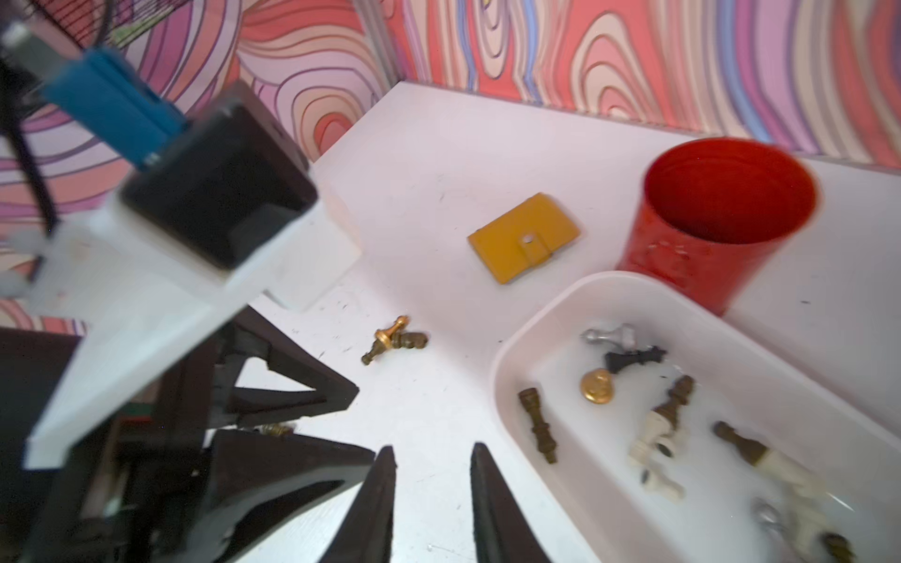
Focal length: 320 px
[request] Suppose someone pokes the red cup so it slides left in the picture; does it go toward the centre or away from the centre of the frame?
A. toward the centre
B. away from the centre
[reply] A
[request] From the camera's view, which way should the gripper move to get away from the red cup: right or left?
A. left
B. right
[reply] A
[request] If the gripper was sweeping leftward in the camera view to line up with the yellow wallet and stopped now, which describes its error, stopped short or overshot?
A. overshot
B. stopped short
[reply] A
